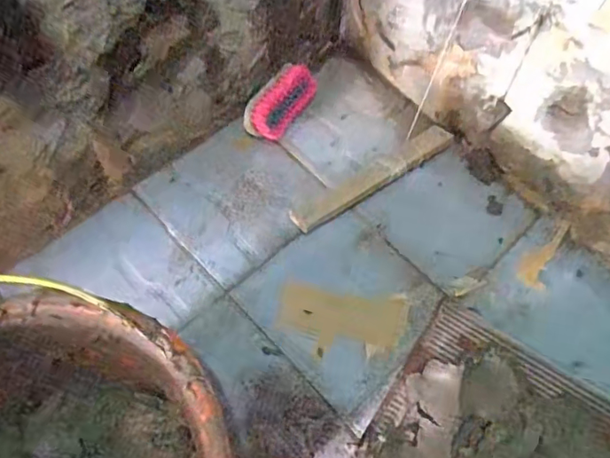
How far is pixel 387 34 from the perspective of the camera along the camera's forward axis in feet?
2.588

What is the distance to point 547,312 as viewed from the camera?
659 millimetres

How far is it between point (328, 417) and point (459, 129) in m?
0.450

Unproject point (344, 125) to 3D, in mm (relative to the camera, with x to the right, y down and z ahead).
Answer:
(57, -149, 762)

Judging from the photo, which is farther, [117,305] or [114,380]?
[114,380]

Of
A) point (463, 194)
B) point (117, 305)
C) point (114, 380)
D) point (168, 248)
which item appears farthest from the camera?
point (463, 194)

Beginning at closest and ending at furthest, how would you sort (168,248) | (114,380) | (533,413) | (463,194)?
(114,380)
(533,413)
(168,248)
(463,194)

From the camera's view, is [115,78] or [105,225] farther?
[105,225]

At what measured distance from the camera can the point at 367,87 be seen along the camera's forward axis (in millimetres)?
809

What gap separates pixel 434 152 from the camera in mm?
745

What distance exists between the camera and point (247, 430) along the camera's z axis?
1.855 ft

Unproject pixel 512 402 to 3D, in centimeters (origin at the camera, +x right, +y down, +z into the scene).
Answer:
(22.2, 18.5, 56.2)

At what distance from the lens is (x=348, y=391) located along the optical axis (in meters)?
0.592

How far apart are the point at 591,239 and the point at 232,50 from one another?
53.0cm

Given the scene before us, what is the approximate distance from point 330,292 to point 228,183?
206mm

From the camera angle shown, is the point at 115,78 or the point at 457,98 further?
the point at 457,98

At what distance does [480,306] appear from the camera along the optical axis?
2.153 ft

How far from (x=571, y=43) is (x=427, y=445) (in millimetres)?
455

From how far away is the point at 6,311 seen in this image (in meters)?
0.416

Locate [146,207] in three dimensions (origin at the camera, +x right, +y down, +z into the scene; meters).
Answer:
(-0.208, -0.029, 0.692)

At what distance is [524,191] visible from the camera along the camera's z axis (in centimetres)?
73.1

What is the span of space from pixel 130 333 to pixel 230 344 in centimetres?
20.7

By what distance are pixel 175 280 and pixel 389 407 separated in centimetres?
29.2
